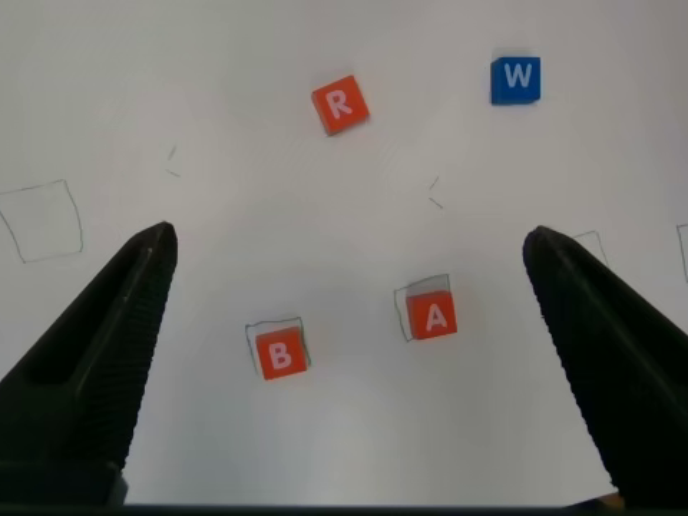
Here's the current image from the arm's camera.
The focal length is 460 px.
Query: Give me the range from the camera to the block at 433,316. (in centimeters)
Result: Somewhere near 33.0 cm.
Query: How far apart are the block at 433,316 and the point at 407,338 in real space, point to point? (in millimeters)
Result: About 28 mm apart.
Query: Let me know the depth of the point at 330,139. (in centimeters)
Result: I'd estimate 32.5 cm.
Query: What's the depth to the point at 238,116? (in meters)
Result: Somewhere near 0.313 m.
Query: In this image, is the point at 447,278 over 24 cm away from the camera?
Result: Yes
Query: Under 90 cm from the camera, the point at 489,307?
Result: Yes
